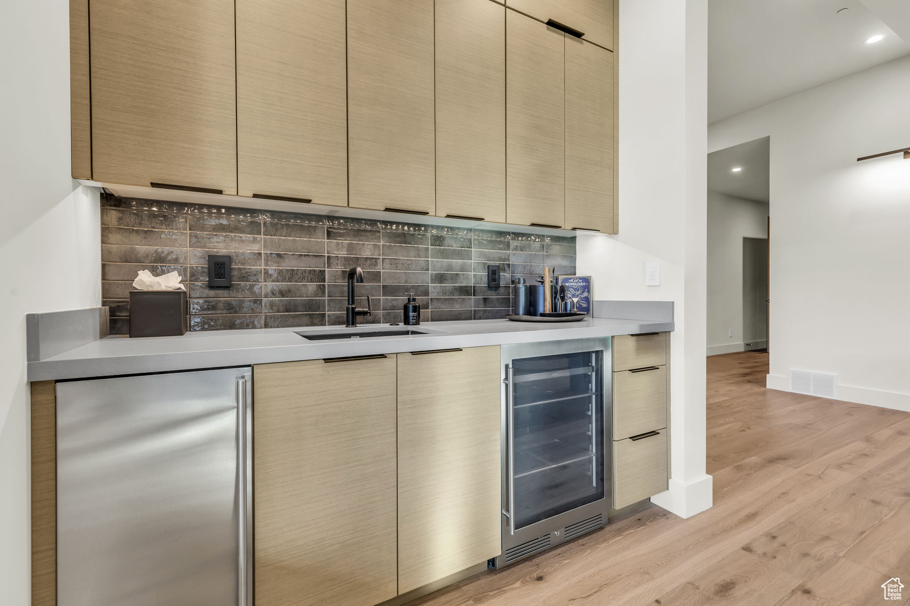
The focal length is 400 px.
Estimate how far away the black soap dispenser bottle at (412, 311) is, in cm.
202.7
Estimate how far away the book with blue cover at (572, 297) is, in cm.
256.6
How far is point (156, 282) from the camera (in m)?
1.497
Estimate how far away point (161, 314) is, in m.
1.461
